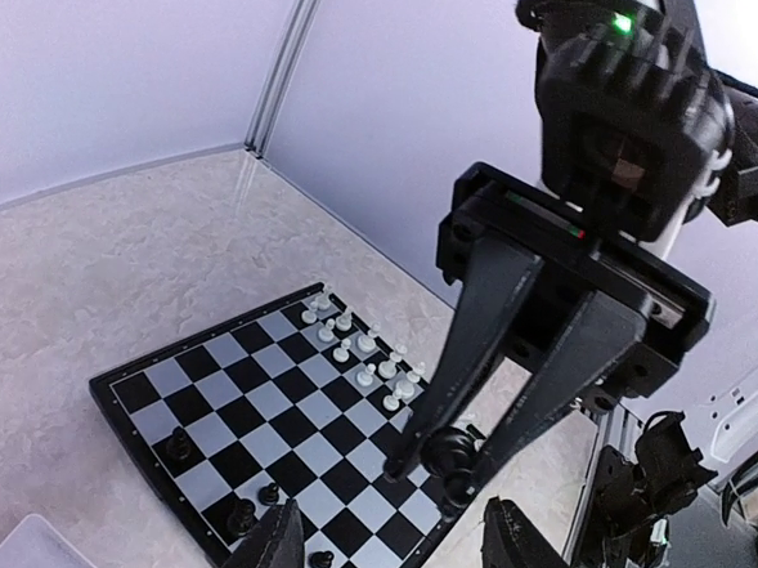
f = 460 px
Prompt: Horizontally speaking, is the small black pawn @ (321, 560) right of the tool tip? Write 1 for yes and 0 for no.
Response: 0

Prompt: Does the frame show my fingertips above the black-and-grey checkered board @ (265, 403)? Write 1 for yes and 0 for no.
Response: 0.

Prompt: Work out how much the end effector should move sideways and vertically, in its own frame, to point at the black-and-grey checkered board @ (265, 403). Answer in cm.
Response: Left 10.3 centimetres, down 15.7 centimetres.

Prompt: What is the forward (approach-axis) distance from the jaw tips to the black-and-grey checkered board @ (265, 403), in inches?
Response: Around 9.2 inches.

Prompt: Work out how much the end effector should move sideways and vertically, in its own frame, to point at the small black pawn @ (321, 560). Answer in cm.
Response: Left 4.7 centimetres, down 20.3 centimetres.

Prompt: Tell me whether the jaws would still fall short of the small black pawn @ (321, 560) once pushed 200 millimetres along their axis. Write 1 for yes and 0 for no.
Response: 0

